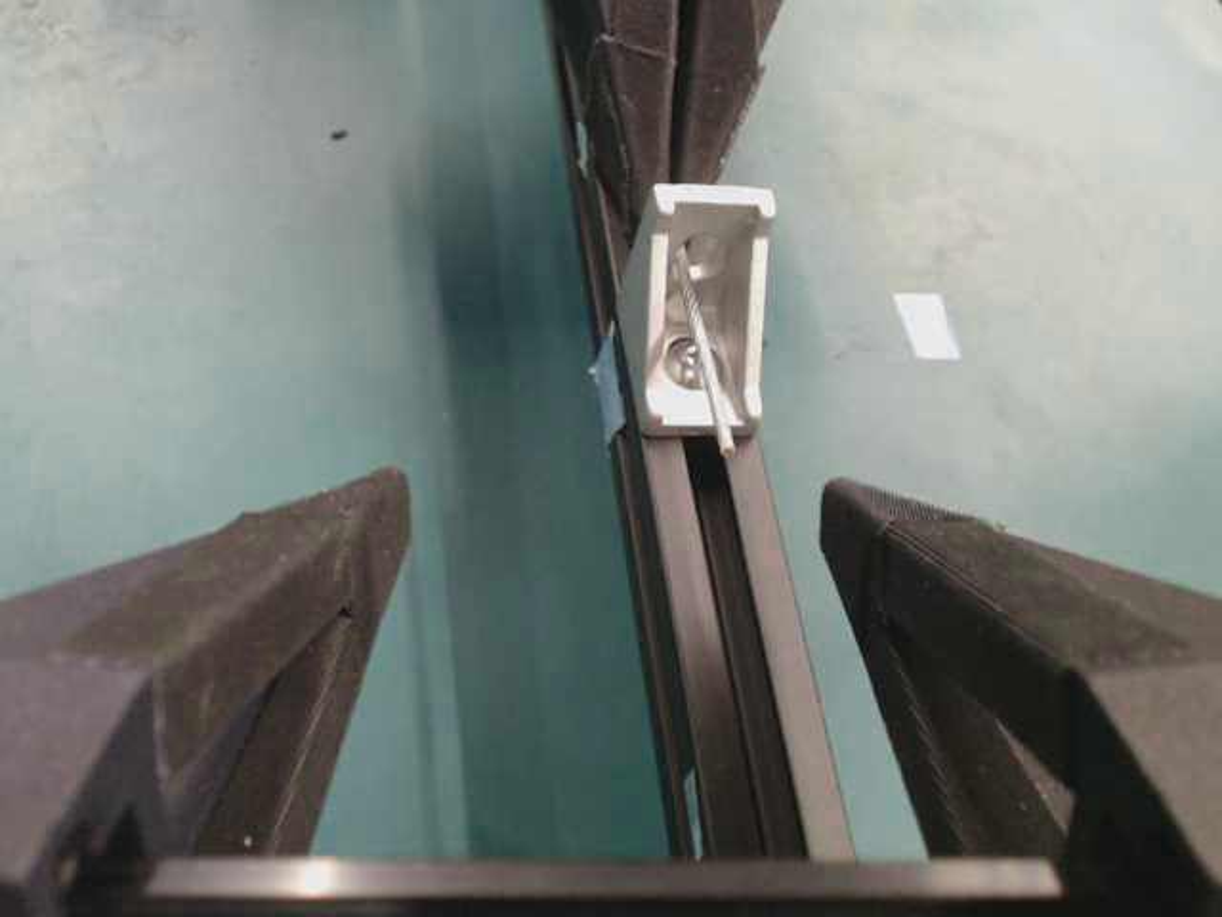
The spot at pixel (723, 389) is 0.04 m above the work surface.
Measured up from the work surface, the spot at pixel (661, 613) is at 0.03 m.
